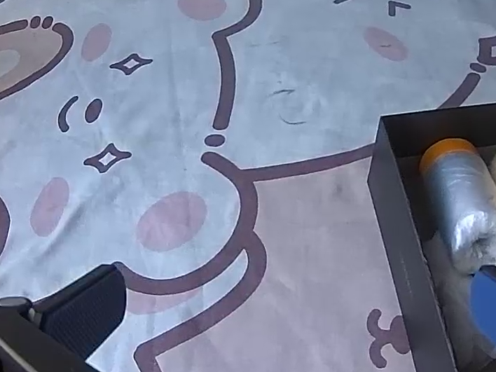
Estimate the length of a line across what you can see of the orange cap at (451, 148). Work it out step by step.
Physical span: about 3.5 cm
Edges: (420, 160), (469, 142)
Apparent span = sqrt((469 - 420)^2 + (160 - 142)^2) = 52 px
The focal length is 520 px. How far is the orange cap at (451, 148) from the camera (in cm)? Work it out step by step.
Depth = focal length * physical span / apparent span = 520 * 3.5 / 52 = 35.0 cm
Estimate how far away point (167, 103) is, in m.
0.413
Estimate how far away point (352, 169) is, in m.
0.374
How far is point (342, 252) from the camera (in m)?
0.335
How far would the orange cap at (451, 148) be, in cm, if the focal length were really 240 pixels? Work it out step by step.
Depth = focal length * physical span / apparent span = 240 * 3.5 / 52 = 16.2 cm
